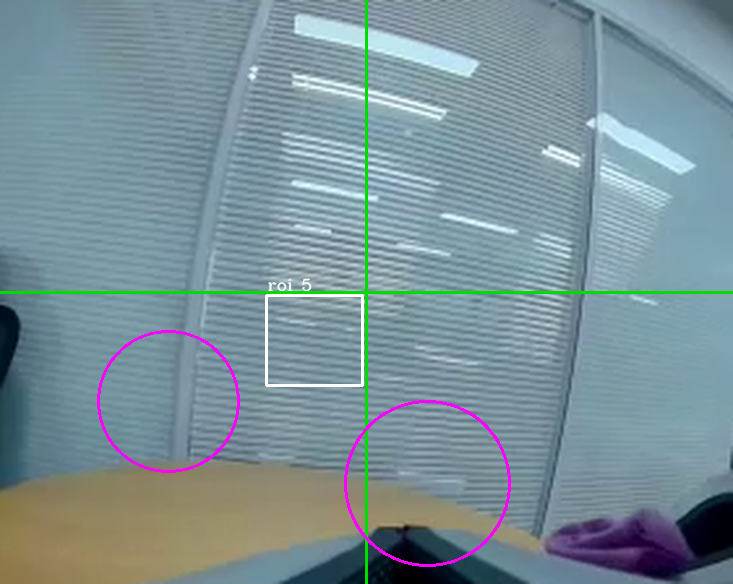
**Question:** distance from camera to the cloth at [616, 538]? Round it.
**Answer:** 6 inches.

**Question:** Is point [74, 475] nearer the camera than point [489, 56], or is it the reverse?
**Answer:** Point [74, 475].

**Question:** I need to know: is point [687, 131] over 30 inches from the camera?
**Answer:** Yes.

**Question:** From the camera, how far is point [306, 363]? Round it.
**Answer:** 40 inches.

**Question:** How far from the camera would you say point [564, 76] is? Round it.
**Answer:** 48 inches.

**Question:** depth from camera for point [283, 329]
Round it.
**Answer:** 40 inches.

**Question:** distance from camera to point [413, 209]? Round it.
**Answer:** 43 inches.

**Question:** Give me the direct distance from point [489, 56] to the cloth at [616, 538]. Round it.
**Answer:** 54 inches.

